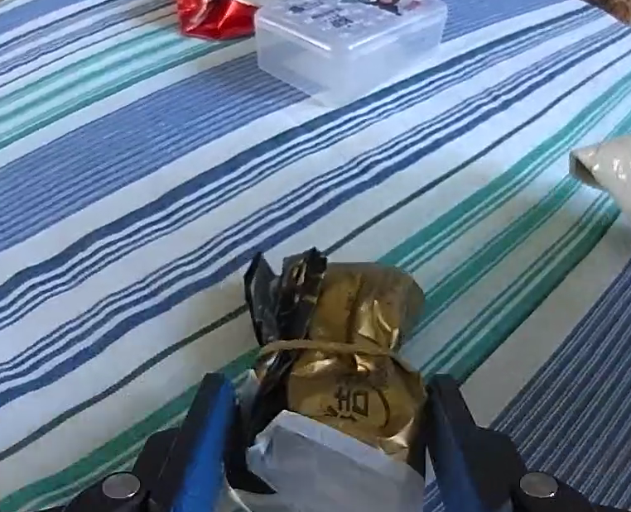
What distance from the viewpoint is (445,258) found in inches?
6.87

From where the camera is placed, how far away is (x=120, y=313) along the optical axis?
0.155 m

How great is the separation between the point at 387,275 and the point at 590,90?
8.52 inches

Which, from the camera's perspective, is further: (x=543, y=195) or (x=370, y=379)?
(x=543, y=195)

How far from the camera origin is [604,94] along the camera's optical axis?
0.259 meters

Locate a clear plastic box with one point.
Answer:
(352,37)

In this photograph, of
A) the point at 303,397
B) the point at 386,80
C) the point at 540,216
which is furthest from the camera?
the point at 386,80

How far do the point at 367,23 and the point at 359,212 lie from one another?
0.308 ft

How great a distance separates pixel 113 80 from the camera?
0.238m

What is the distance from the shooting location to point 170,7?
295mm

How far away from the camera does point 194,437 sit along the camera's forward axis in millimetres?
90

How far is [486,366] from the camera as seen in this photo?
0.488ft

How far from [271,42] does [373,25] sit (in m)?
0.049

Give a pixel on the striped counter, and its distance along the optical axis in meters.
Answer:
[16, 207], 0.182 meters

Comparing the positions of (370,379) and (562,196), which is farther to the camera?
(562,196)

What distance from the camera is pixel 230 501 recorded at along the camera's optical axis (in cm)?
12.2

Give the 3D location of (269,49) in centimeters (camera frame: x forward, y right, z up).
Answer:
(23.0, -2.2, 10.0)

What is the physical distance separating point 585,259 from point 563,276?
0.016 m

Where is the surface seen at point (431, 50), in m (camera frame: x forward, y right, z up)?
(0.253, 0.062, 0.111)
